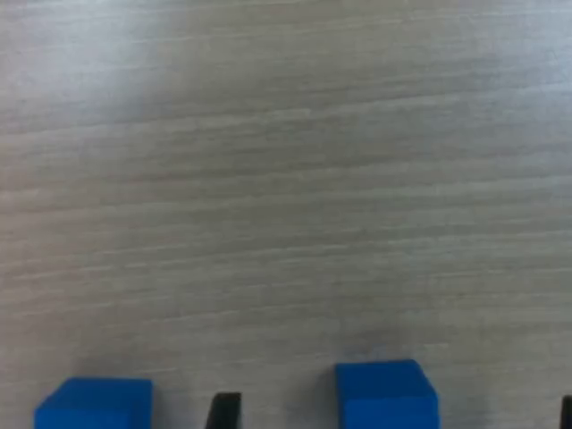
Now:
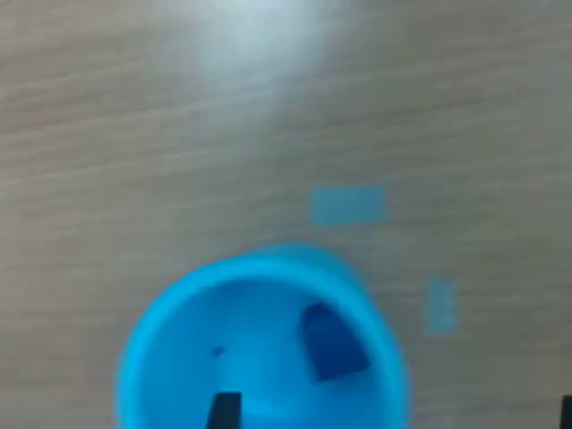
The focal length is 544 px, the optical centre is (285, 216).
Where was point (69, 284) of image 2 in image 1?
out of view
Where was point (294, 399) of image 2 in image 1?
out of view
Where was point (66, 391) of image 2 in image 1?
out of view
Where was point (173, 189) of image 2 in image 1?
out of view
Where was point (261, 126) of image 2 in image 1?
out of view
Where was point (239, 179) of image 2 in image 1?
out of view
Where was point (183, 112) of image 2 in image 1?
out of view
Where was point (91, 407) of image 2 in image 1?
out of view
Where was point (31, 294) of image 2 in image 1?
out of view
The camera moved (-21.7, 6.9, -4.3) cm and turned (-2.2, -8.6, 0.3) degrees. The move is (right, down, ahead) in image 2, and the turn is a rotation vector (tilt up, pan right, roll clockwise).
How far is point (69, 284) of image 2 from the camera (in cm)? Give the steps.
Same point in image 1: out of view, so can't triangulate
Estimated depth ≈ 27.3 cm
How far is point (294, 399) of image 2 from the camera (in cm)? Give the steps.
Same point in image 1: out of view, so can't triangulate
Estimated depth ≈ 25.8 cm
